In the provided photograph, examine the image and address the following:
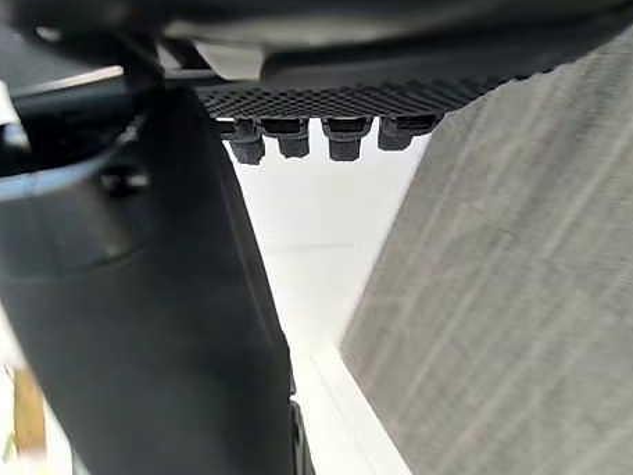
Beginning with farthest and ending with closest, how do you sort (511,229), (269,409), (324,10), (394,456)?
(394,456) > (511,229) > (269,409) > (324,10)

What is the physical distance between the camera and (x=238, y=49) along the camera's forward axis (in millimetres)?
55

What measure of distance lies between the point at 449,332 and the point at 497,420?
0.187 m

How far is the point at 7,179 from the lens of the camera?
0.047 m

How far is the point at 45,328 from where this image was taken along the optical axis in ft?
0.169

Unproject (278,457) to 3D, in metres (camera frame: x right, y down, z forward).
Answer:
(-0.007, 0.038, 0.073)

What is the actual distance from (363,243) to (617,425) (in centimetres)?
60.1

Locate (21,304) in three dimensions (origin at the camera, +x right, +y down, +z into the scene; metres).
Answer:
(-0.035, 0.008, 0.050)

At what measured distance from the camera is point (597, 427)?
663 mm

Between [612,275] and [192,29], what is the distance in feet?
2.433

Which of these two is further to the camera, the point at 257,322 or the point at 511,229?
the point at 511,229

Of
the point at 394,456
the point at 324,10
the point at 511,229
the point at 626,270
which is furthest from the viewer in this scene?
the point at 394,456

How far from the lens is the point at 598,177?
0.635 metres

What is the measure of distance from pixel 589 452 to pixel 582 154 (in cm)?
47.3

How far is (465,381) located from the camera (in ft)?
2.914

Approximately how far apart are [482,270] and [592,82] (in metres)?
0.366

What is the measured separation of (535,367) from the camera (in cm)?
74.9

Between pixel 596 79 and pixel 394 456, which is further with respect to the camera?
pixel 394 456

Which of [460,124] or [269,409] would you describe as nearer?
[269,409]

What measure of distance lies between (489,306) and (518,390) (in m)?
0.159

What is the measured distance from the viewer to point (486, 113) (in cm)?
79.4

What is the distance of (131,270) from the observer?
0.160ft

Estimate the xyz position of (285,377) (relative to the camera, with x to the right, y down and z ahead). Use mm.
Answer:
(-6, 25, 75)
